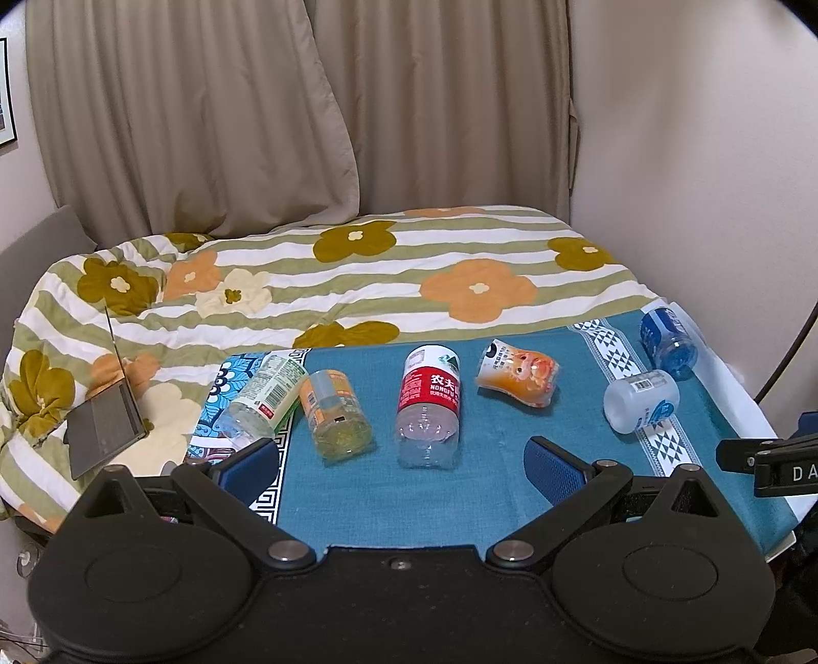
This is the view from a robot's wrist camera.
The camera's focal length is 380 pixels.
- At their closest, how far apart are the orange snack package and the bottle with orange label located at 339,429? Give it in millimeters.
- 126 millimetres
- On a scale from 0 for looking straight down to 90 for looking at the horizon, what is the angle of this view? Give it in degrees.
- 52 deg
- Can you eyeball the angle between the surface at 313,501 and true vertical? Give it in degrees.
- 90 deg
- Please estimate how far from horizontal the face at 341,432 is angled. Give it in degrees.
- 85 deg
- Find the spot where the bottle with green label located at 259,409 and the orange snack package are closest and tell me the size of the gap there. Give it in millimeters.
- 188 millimetres
